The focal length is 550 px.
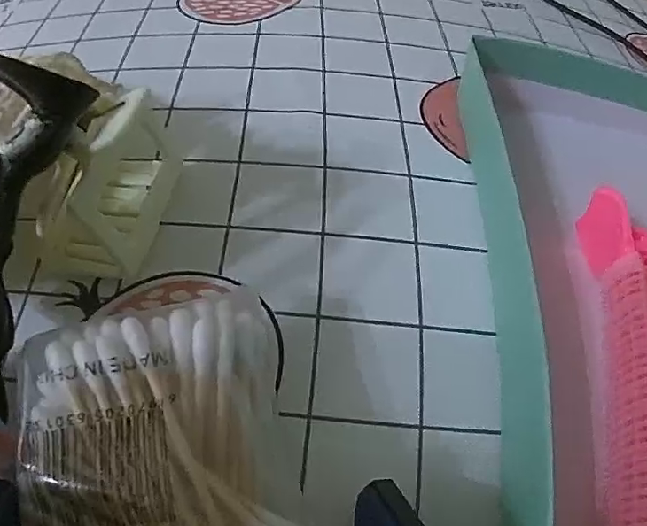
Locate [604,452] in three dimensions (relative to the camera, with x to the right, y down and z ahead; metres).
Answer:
(0.082, 0.048, 0.132)

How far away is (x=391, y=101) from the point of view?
21.4 centimetres

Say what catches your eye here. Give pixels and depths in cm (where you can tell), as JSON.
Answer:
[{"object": "teal-rimmed white tray", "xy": [499, 249], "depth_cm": 15.5}, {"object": "cream slatted plastic crate", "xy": [118, 196]}]

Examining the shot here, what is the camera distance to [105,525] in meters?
0.09

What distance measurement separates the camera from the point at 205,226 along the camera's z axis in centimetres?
16.9

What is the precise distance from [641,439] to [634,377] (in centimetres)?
1.7

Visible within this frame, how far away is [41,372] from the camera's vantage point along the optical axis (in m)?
0.10

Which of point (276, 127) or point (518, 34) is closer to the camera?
point (276, 127)

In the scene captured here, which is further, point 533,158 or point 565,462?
point 533,158

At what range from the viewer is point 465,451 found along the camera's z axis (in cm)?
13.4

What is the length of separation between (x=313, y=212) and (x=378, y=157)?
37mm

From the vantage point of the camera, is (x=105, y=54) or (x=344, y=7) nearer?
(x=105, y=54)

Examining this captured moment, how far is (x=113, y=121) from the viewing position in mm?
131

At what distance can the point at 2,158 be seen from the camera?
0.300 ft

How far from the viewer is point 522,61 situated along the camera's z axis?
0.649 feet

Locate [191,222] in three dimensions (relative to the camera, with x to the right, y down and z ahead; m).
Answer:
(-0.041, -0.013, 0.170)

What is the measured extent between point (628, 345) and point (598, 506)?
4.3 centimetres

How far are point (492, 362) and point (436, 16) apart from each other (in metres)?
0.19
